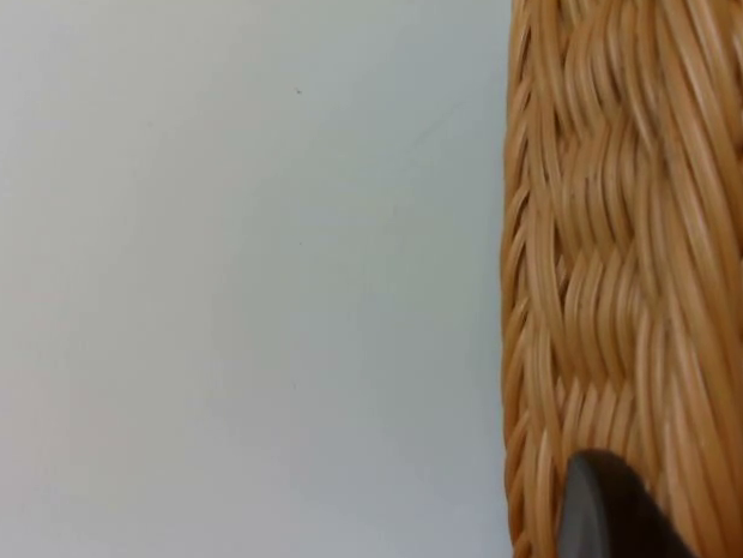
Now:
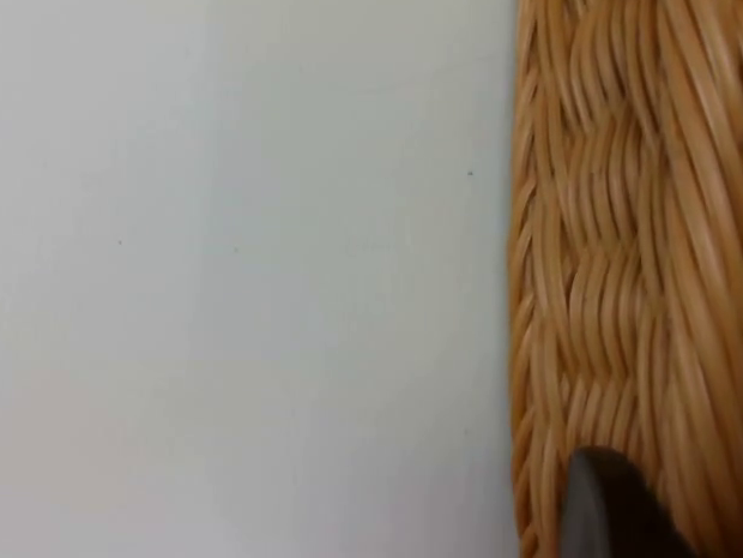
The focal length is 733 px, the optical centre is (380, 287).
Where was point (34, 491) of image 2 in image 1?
[34, 245]
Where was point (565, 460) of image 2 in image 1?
moved
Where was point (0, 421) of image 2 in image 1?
[17, 206]
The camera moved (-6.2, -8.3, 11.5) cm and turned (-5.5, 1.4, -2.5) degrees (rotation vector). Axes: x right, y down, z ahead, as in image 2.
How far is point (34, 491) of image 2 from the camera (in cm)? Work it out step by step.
Same point in image 1: (34, 245)
Lens distortion: small
With the camera's turn undone = (34, 245) rotated by (5.5, -1.4, 2.5) degrees = (12, 157)
Shift in y = 157 - 491 = -334 px
Pixels from centre = 157 - 287 = -130 px
Depth = (focal length * move down - pixels from centre * move ahead) / shift = (733 * (-8.3) - (-130) * 11.5) / (-334) = (-6083.9 - (-1495)) / (-334) = -4588.9 / (-334) = 13.7 cm
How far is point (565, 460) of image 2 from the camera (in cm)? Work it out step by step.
Same point in image 1: it moved, so can't triangulate
Estimated depth ~ 13.6 cm
